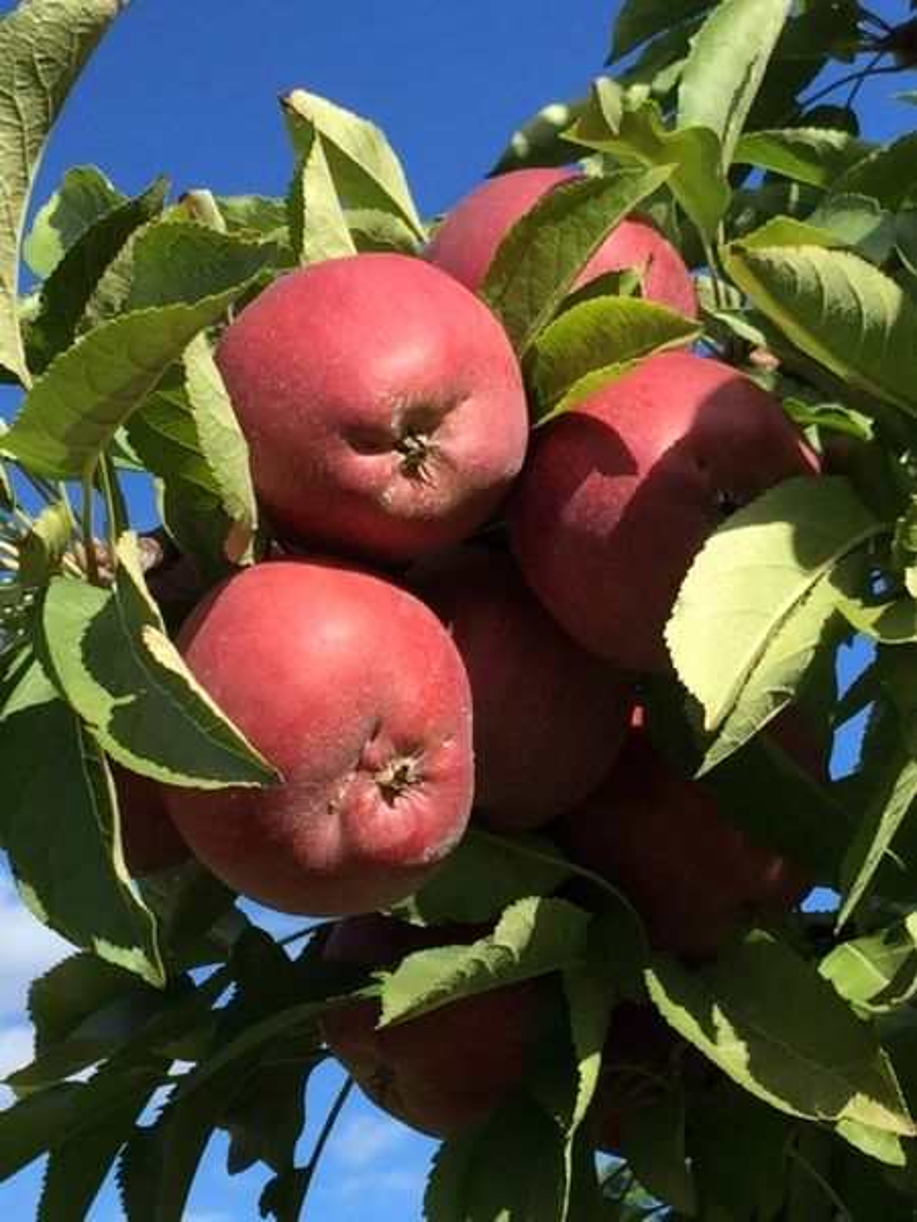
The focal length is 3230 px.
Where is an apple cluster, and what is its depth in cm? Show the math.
Location: (469, 626)
Opposite edges: (445, 1131), (486, 186)
Apparent size = sqrt((486 - 445)**2 + (1131 - 186)**2) = 946 px
True size ~ 21.2 cm
Distance = focal length * true size / apparent size = 3230 * 21.2 / 946 = 72.4 cm
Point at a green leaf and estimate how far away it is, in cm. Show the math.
Location: (761, 585)
Opposite edges: (687, 689), (838, 477)
Apparent size = sqrt((838 - 687)**2 + (689 - 477)**2) = 260 px
True size ~ 5.7 cm
Distance = focal length * true size / apparent size = 3230 * 5.7 / 260 = 70.8 cm
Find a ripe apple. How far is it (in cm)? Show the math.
Location: (329, 736)
Opposite edges: (308, 561), (349, 911)
Apparent size = sqrt((349 - 308)**2 + (911 - 561)**2) = 352 px
True size ~ 7.5 cm
Distance = focal length * true size / apparent size = 3230 * 7.5 / 352 = 68.8 cm
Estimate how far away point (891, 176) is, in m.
0.841
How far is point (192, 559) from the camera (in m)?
0.736
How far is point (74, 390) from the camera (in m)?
0.667
